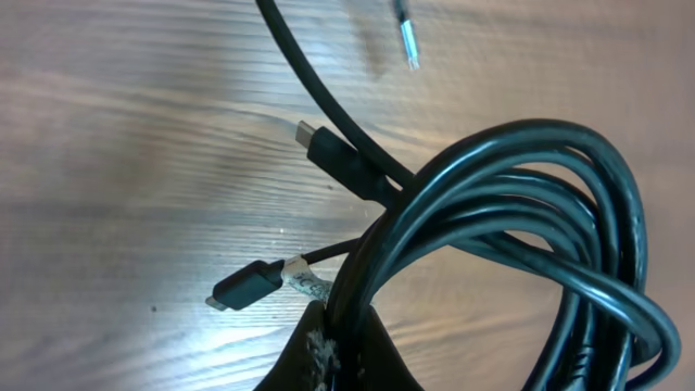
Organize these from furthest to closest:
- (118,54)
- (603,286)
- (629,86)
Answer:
1. (629,86)
2. (118,54)
3. (603,286)

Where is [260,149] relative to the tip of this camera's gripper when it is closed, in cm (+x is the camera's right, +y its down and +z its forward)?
(-5.8, -6.5, 13.9)

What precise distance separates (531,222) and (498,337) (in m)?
0.31

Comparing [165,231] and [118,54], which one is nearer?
[118,54]

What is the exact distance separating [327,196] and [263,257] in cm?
6.4

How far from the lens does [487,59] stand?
0.880 ft

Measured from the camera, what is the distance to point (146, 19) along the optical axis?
0.20 meters

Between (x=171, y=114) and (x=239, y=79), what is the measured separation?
1.83 inches

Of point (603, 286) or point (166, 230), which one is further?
point (166, 230)

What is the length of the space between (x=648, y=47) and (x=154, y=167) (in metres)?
0.42

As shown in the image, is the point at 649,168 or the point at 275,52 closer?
the point at 275,52

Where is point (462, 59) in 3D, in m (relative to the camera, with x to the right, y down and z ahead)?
(0.085, -0.102, 0.262)

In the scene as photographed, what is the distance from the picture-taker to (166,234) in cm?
23.1

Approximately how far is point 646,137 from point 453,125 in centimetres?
22.2

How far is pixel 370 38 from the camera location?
9.37 inches

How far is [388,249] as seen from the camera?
79 mm

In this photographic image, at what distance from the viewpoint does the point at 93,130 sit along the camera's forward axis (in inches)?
8.02

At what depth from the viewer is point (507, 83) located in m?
0.28

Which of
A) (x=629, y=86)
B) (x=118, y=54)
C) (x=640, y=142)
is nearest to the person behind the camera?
(x=118, y=54)

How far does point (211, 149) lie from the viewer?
0.23m

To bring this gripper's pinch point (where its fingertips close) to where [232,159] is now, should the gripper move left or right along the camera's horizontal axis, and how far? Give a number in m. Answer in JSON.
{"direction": "left", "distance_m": 0.075}

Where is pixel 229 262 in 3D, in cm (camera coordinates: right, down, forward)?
(-8.4, 4.6, 24.8)

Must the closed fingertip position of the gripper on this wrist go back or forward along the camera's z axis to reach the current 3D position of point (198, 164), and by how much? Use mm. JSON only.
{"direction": "forward", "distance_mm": 130}

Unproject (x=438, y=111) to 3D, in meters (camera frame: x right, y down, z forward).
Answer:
(0.068, -0.064, 0.267)

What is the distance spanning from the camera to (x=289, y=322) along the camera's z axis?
10.82 inches

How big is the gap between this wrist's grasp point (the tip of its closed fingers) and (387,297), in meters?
0.21

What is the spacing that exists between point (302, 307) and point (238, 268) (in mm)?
60
